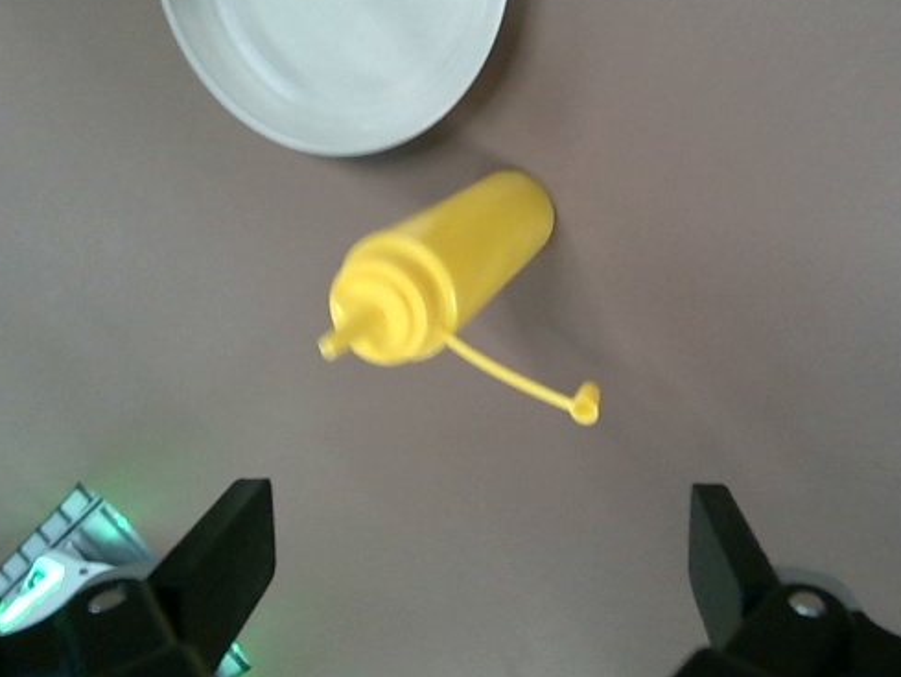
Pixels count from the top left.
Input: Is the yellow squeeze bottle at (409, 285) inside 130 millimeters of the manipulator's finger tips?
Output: Yes
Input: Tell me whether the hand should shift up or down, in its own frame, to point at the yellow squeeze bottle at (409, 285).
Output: Up
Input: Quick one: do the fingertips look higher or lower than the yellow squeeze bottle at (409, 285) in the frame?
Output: Lower
